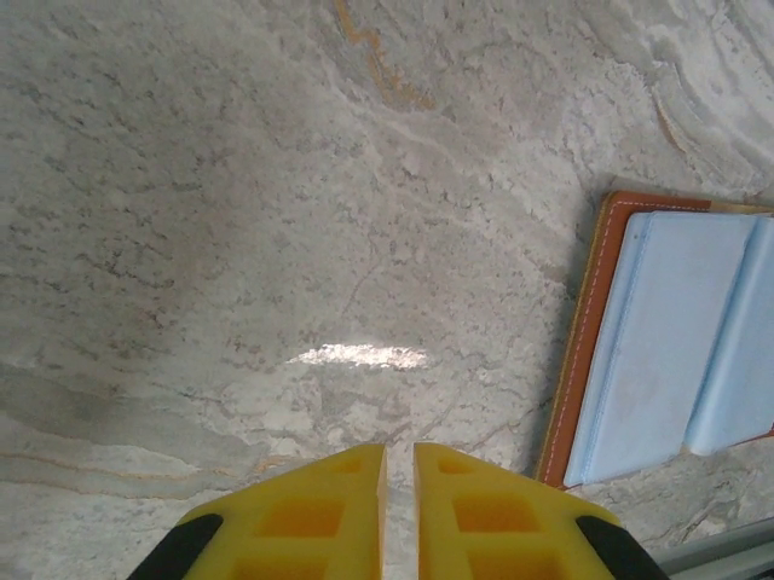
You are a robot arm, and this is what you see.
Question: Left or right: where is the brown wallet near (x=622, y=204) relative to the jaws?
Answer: Right for the brown wallet near (x=622, y=204).

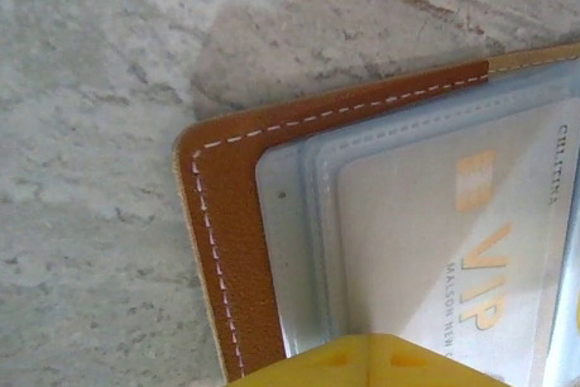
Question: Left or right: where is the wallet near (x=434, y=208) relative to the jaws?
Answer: Right for the wallet near (x=434, y=208).

